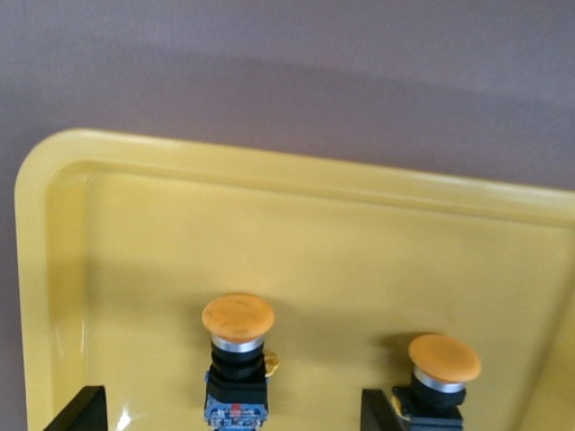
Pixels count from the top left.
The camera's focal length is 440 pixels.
Question: how far is the yellow-orange cap at pixel (237,317) in front of gripper along the direction its pointing
No need to be exact. Tell me briefly.
Answer: Close to 70 millimetres.

Question: Hey, is the yellow tray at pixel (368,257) within 300 millimetres of your fingertips right now?
Answer: Yes.

Question: What's the sideways correction so the jaws line up with the yellow-orange cap at pixel (237,317)? No need to be exact. Tell me briefly.
Answer: From here, 4 millimetres left.

